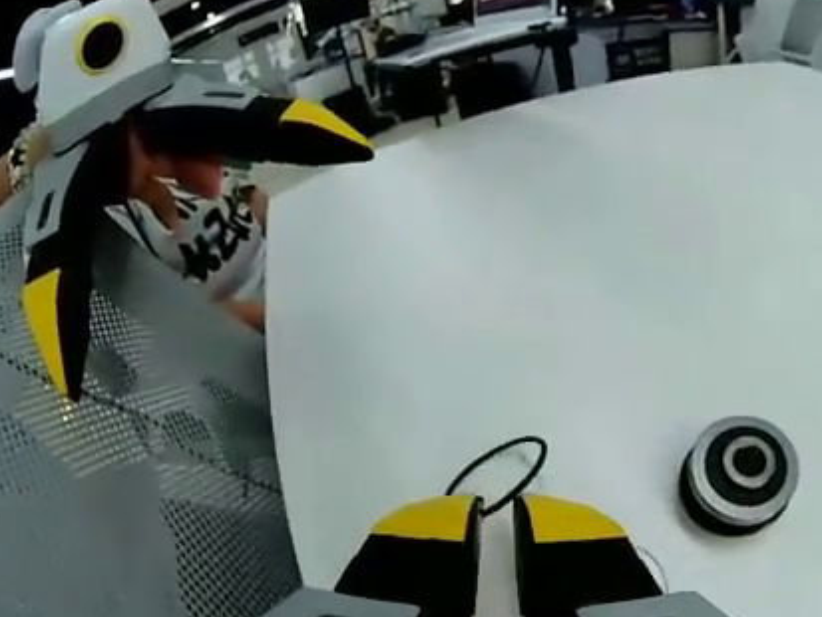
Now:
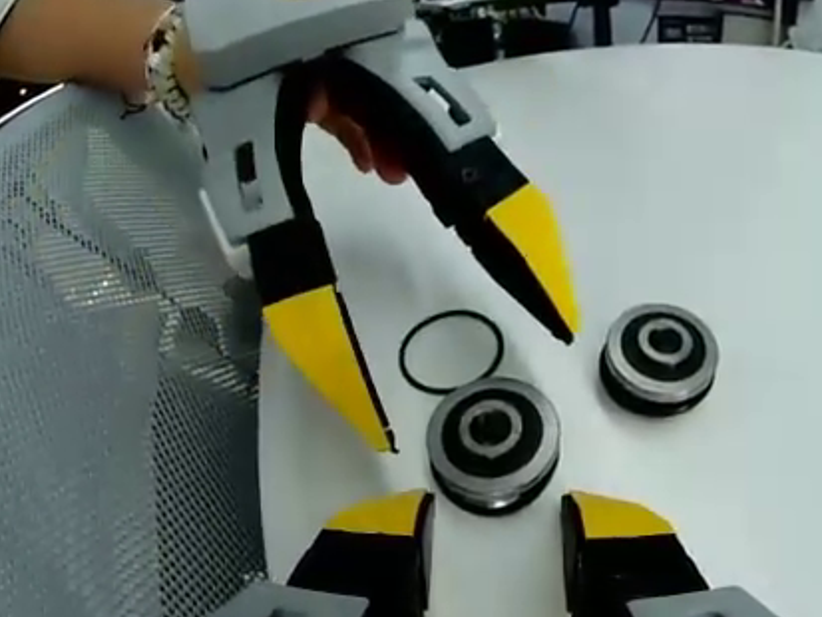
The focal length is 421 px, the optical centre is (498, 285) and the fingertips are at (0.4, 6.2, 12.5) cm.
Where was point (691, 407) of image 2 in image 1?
[773, 521]
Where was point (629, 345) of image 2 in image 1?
[714, 468]
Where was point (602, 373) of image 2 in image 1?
[682, 493]
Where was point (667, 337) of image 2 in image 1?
[751, 456]
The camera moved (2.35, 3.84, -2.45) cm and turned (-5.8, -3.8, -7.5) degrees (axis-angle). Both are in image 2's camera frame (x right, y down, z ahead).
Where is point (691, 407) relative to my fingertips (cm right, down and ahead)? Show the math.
Same point in image 1: (773, 521)
Lens distortion: too large to triangulate
Depth by eye ≈ 13.1 cm
Right of the camera ≈ 6.7 cm
Down from the camera ≈ 4.2 cm
Offset = (right, down, depth) − fingertips = (6.7, 4.2, 13.1) − (0.4, 6.2, 12.5) = (6.3, -2.0, 0.6) cm
Is that point where the fingertips would close? no
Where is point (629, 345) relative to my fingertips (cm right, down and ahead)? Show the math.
Same point in image 1: (714, 468)
Lens distortion: too large to triangulate
Depth by eye ≈ 14.1 cm
Right of the camera ≈ 4.6 cm
Down from the camera ≈ 2.1 cm
Offset = (right, down, depth) − fingertips = (4.6, 2.1, 14.1) − (0.4, 6.2, 12.5) = (4.2, -4.1, 1.6) cm
Is that point where the fingertips would close? no
